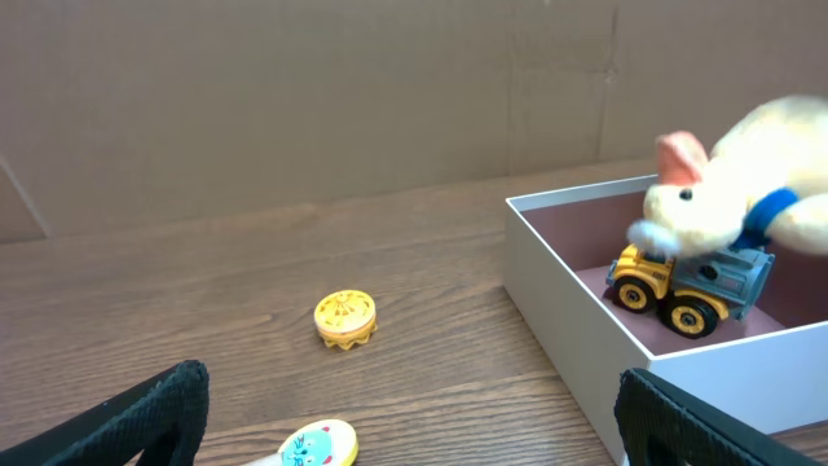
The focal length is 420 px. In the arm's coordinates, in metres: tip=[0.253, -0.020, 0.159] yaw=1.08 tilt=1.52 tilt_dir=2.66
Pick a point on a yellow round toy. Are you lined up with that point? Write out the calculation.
Yellow round toy: at (346, 311)
Going straight down, the gripper lands: below the picture
Offset right in the picture ≈ -0.067 m
Offset up in the picture ≈ 0.207 m
Picture right, in the arm's axes = (cos(yaw), sin(yaw)) = (cos(1.08), sin(1.08)) = (0.471, 0.882)
Picture up, in the arm's axes = (-sin(yaw), cos(yaw)) = (-0.882, 0.471)
Move = offset right × picture right + offset up × picture up = -0.067 × (0.471, 0.882) + 0.207 × (-0.882, 0.471) = (-0.214, 0.038) m
Target = tip + move = (0.253, -0.020) + (-0.214, 0.038) = (0.039, 0.018) m
Distance to move = √((-0.214)² + 0.038²) = 0.217 m
Lined up (within 0.02 m)? 0.217 ≥ 0.02, so no
